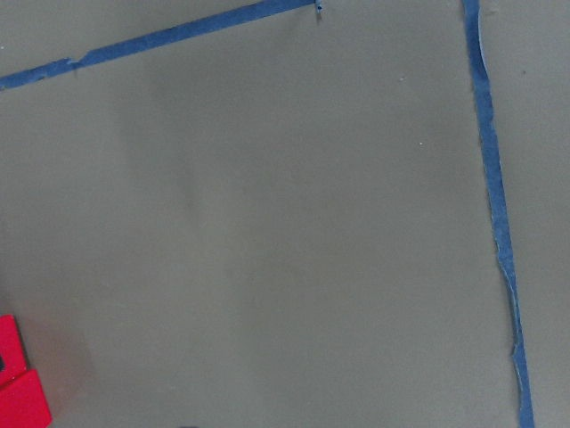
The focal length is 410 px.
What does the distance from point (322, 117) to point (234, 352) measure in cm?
18.6

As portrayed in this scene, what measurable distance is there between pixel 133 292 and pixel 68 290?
0.057 m

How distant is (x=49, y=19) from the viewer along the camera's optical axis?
0.982 ft

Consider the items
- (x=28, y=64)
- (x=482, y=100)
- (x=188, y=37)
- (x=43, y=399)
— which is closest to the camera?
(x=482, y=100)

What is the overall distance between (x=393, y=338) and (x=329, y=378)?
0.184 ft

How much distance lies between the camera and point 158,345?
0.324 m

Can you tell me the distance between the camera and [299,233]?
0.291 metres

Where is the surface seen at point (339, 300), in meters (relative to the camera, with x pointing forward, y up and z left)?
(0.293, -0.063, -0.038)

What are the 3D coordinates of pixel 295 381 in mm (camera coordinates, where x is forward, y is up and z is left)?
(308, -126, -7)

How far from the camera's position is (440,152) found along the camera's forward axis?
0.267 meters

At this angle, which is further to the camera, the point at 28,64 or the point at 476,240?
the point at 28,64

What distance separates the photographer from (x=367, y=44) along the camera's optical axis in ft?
0.869

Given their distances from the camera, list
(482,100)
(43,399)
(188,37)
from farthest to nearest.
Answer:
(43,399) > (188,37) > (482,100)

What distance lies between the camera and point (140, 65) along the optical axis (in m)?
0.293

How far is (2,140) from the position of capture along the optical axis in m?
0.321

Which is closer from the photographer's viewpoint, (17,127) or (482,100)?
(482,100)

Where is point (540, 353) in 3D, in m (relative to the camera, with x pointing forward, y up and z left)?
(0.275, -0.094, -0.170)

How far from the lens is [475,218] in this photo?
0.269m

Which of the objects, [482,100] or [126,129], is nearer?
[482,100]

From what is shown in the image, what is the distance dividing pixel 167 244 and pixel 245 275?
0.063 m

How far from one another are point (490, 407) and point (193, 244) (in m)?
0.239

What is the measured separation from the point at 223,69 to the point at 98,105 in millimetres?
99

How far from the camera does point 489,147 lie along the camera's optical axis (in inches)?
10.30
